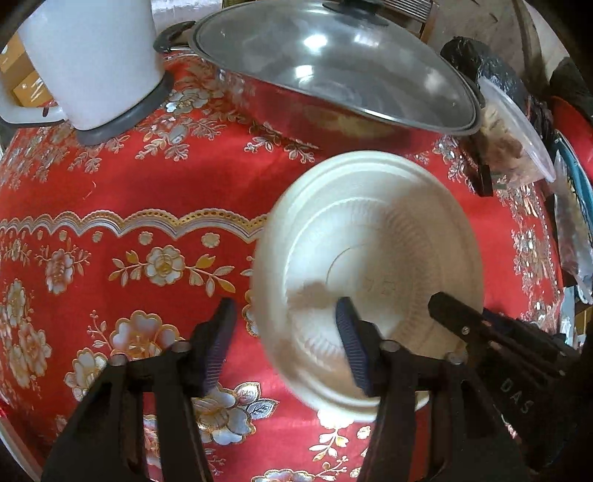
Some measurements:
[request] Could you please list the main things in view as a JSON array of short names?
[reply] ["tablecloth", "bowl", "pan with lid", "white appliance with dark base", "plastic bags", "black robot gripper"]
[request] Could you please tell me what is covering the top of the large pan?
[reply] A clear glass lid
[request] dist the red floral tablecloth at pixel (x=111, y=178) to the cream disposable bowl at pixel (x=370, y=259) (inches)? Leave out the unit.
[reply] 9.1
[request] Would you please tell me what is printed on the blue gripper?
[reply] The gripper is black, and it reads "DAS".
